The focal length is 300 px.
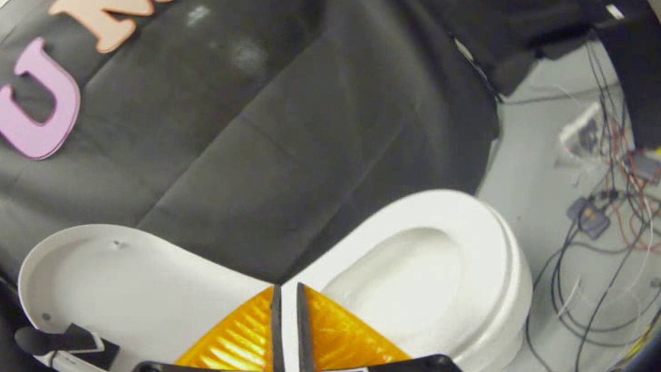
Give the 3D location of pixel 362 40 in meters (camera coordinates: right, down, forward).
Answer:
(0.103, -0.468, 0.746)

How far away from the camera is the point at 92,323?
0.227 m

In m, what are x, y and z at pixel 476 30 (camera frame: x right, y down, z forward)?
(0.543, -0.614, 0.824)

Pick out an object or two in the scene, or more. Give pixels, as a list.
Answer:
- bowl hollow (402,281)
- white seat ring (492,245)

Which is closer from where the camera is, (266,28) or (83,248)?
(83,248)

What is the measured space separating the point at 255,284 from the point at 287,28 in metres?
0.693

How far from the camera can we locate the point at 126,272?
0.353m

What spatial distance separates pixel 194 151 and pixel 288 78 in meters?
0.302

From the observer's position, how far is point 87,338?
18.2cm

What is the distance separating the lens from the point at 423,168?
2.837 ft

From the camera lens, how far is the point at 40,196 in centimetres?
46.1

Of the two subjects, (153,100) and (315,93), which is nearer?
(153,100)

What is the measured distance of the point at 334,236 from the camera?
767 millimetres

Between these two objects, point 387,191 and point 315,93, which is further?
point 387,191

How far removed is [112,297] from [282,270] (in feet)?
1.523

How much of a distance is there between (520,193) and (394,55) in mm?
589

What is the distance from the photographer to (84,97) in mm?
480

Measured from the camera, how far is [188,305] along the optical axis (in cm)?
38.5
